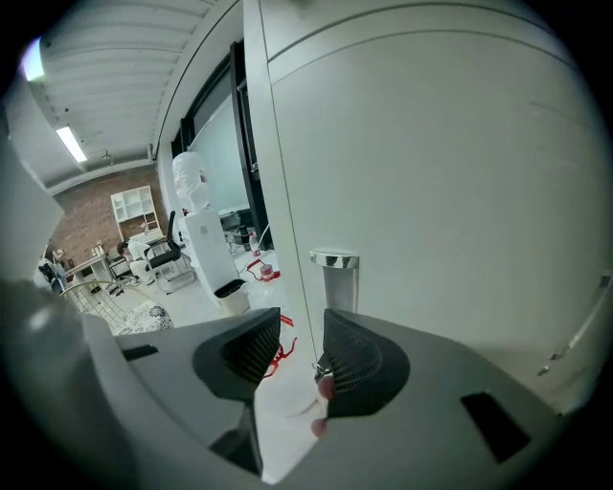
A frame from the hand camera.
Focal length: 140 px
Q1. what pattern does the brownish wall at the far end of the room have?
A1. a brick pattern

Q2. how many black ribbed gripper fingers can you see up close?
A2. two of them

Q3. Checking: how far is the chrome cylindrical handle @ (336, 280) from my camera right now? (Unit: centimetres)
A3. Measured from the camera, the chrome cylindrical handle @ (336, 280) is 12.0 centimeters away.

Q4. Checking: how far is the spot at pixel (331, 256) from the chrome cylindrical handle @ (336, 280)? (Unit: centimetres)
A4. The real-world distance between the spot at pixel (331, 256) and the chrome cylindrical handle @ (336, 280) is approximately 2.4 centimeters.

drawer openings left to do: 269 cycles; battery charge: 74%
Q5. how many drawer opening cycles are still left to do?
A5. there are 269 cycles left to do.

Q6. What distance separates the spot at pixel (331, 256) from the camera? (Unit: centimetres)
A6. The distance from the camera to the spot at pixel (331, 256) is 11.2 centimeters.

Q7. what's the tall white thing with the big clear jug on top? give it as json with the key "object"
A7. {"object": "water dispenser"}

Q8. Check: the spot at pixel (387, 285) nearer than 4 centimeters to camera?
A8. no

